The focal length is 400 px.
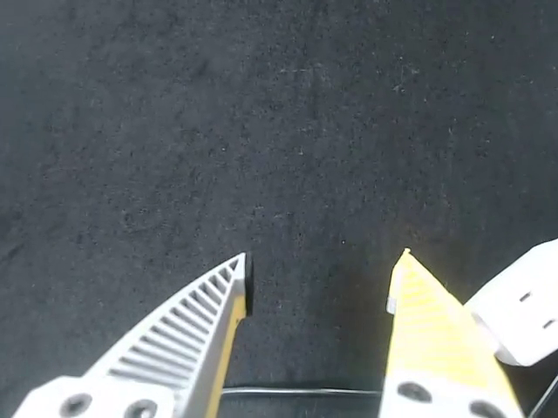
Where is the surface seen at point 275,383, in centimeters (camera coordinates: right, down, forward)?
(0.3, 7.6, 16.8)

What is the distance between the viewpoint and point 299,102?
0.674 ft

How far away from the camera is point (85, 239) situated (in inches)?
7.61

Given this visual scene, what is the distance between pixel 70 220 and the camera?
0.197 metres

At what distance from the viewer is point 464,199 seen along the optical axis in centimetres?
18.4

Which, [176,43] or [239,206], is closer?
[239,206]

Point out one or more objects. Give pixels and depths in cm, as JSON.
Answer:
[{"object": "white socket block", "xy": [523, 313], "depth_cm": 15.1}]

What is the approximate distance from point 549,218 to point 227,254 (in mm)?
147

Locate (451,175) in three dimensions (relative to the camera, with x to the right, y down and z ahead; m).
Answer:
(0.085, -0.014, 0.188)

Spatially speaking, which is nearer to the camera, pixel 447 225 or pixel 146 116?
pixel 447 225

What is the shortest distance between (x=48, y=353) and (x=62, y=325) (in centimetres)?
1.3

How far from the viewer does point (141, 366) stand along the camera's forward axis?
83mm

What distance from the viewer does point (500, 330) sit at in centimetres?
15.2

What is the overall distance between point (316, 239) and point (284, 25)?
0.400 ft

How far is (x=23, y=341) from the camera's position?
7.14 inches

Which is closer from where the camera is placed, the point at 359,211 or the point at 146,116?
the point at 359,211

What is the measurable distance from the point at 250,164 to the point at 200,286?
9.8cm

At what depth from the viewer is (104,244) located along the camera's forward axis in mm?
192
